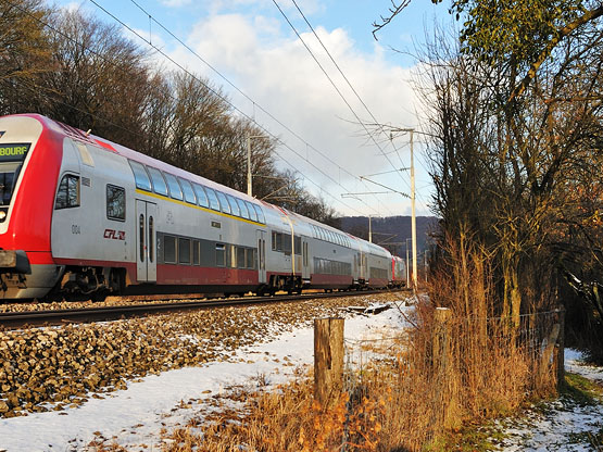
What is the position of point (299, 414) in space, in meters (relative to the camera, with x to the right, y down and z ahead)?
(-0.02, 1.85, 6.64)

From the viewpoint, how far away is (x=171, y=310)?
1362cm

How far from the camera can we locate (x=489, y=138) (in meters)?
11.3

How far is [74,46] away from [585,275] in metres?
32.2

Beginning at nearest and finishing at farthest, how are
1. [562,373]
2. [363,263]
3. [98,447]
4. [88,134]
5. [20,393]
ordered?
[98,447]
[20,393]
[562,373]
[88,134]
[363,263]

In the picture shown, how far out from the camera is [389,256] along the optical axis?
57145 millimetres

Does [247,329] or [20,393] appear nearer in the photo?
[20,393]

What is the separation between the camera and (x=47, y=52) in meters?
30.1

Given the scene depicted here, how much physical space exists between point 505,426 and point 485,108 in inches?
201

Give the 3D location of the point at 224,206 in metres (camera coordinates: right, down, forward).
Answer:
(-2.43, -0.60, 21.62)

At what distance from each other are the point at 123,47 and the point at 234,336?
33.8m

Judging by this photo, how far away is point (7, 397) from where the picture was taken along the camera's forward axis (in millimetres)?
6474

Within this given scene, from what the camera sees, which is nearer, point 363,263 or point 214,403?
point 214,403

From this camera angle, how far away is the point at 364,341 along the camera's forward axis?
1221 cm

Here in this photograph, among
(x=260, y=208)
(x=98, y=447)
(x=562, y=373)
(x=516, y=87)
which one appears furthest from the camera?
(x=260, y=208)

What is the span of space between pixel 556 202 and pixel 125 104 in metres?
33.0

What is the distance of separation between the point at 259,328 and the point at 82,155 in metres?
5.11

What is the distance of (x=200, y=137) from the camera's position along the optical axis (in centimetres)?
5077

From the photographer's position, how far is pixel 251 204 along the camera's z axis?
968 inches

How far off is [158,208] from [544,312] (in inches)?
380

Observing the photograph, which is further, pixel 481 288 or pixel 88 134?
pixel 88 134

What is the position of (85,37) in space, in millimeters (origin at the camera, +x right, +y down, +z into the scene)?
(-12318, -10790, 39390)

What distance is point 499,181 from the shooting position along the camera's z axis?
37.1 feet
